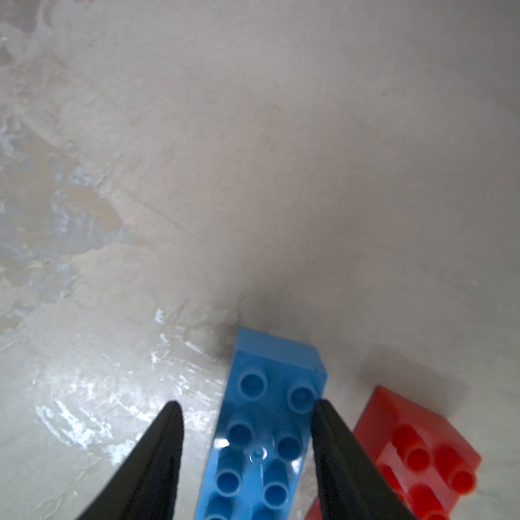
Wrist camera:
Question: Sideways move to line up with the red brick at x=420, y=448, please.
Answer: 6 centimetres right

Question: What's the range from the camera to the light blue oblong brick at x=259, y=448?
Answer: 9 centimetres

